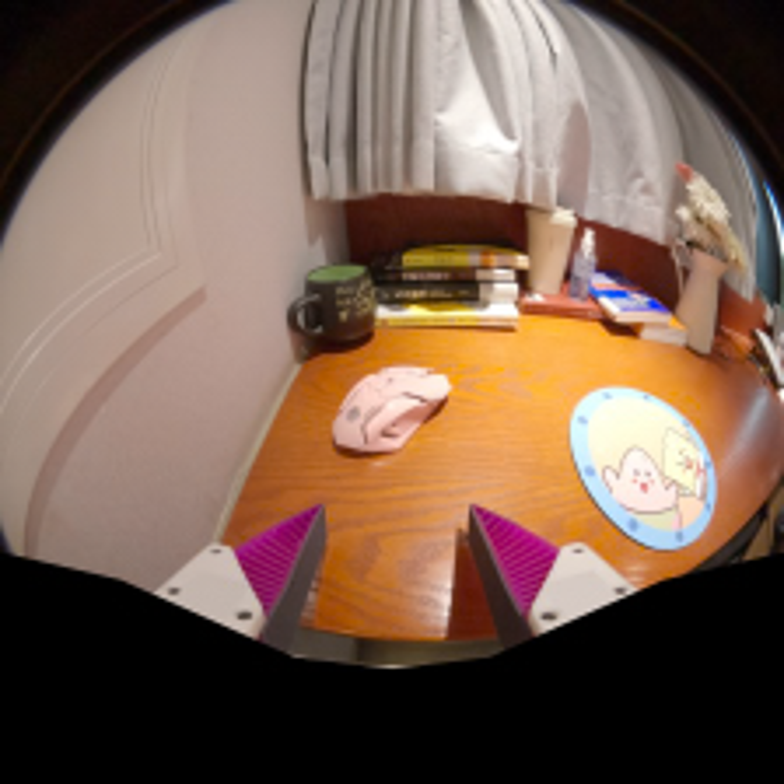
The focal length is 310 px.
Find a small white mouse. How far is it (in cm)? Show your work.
Position in the image: (386, 407)
Edge pixels: (359, 381), (411, 428)
Apparent span = √((411 − 359)² + (428 − 381)²) = 70 px
Actual span ≈ 6.3 cm
Depth = focal length × actual span ÷ apparent span = 310 × 6.3 ÷ 70 = 27.9 cm
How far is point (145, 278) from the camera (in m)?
0.12
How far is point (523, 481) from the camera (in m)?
0.23
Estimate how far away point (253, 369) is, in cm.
27.4
